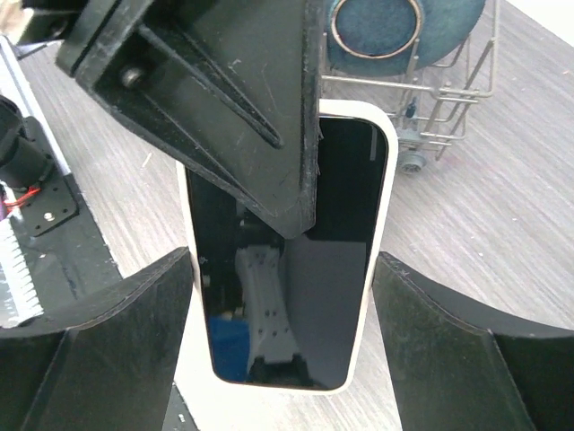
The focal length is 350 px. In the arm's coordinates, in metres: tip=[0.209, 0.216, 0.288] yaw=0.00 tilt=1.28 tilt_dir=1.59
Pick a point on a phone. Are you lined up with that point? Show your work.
Phone: at (295, 295)
Going straight down, the gripper lands at: (281, 257)
Error right in the image ≈ 0.006 m
Error up in the image ≈ -0.015 m
Image right, in the arm's axes = (cos(yaw), sin(yaw)) = (cos(0.00), sin(0.00)) = (1.000, 0.000)
Image up, in the arm's axes = (-sin(yaw), cos(yaw)) = (0.000, 1.000)
Move = error right · image right + error up · image up = 0.006 · (1.000, 0.000) + (-0.015) · (0.000, 1.000) = (0.006, -0.015) m
New position = tip + move = (0.209, 0.216) + (0.006, -0.015) = (0.215, 0.201) m
Distance to move = √(0.006² + (-0.015)²) = 0.016 m
Lined up (within 0.02 m)? 0.016 < 0.02, so yes
